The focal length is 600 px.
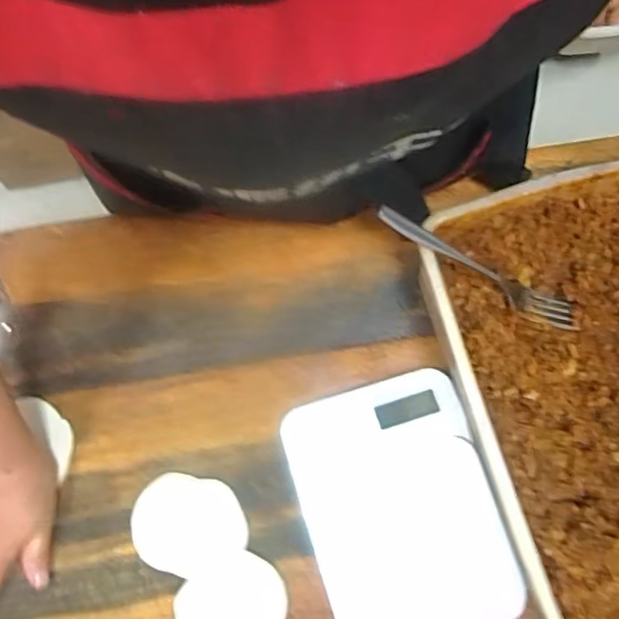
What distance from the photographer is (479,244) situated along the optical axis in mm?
469

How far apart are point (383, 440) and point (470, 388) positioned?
0.322 feet

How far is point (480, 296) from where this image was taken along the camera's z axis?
1.605ft

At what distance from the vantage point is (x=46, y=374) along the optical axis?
0.514 meters

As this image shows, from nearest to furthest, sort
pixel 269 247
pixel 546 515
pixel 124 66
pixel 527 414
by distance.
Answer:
pixel 124 66
pixel 546 515
pixel 527 414
pixel 269 247

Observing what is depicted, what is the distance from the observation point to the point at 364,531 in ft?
1.552

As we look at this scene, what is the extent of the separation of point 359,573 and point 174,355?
236 mm

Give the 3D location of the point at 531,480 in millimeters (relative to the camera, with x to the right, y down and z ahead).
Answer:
(170, 131, 459)

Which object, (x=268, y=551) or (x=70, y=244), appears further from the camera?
(x=70, y=244)

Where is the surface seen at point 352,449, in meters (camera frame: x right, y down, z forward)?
(0.035, 0.114, 0.487)

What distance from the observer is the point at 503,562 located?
0.460 metres

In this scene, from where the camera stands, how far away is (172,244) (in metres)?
0.543

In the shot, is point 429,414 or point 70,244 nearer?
point 429,414

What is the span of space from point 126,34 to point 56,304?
40.8cm

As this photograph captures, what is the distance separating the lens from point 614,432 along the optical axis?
49.5cm

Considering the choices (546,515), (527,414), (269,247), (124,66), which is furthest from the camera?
(269,247)

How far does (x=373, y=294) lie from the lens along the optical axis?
1.729 ft

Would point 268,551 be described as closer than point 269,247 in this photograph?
Yes

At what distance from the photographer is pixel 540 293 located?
19.37 inches

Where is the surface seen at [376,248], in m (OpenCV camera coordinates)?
(0.060, -0.055, 0.535)

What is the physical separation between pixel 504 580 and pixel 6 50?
46.6cm

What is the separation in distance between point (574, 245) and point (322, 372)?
234 millimetres

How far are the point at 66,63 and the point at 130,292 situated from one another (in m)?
0.374
